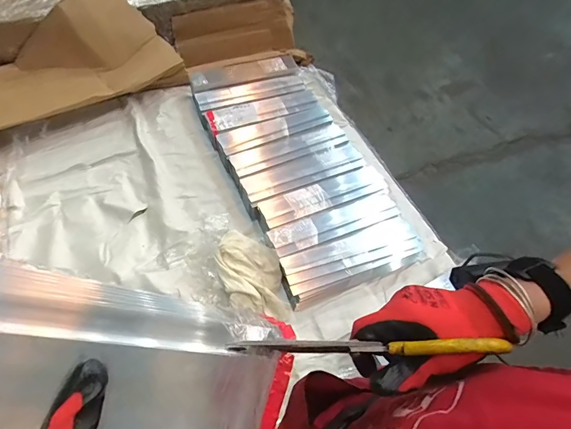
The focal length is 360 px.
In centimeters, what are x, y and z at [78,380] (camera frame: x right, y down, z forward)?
(-12.3, 9.9, 21.6)

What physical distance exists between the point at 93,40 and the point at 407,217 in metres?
0.992

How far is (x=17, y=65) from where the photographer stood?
1.021 meters

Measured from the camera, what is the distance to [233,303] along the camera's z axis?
733 millimetres

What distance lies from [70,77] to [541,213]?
1.935m

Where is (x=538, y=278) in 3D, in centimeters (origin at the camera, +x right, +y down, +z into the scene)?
(21.5, 5.4, 30.8)

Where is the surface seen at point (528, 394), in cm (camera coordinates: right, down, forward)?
(15.6, 11.6, 23.3)

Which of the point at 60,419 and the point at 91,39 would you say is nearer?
the point at 60,419

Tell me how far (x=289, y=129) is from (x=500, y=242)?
1325 mm

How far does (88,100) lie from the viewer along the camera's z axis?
98.1 centimetres

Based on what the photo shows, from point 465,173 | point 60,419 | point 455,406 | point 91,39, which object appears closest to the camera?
point 60,419

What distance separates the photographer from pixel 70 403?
0.696 feet

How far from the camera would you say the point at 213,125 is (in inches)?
38.26

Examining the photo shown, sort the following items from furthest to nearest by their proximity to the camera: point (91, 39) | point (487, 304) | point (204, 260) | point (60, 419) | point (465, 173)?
point (465, 173)
point (91, 39)
point (204, 260)
point (487, 304)
point (60, 419)

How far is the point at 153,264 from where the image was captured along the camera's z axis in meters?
0.813

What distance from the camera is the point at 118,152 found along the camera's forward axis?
3.158 feet

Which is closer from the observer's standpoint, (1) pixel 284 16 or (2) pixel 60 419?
(2) pixel 60 419

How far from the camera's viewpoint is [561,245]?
1.688 metres

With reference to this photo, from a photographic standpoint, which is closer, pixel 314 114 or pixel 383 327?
pixel 383 327

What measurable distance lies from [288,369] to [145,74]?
3.181 feet

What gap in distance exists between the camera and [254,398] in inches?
11.04

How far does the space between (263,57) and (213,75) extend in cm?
17.4

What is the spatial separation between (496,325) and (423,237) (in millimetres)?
648
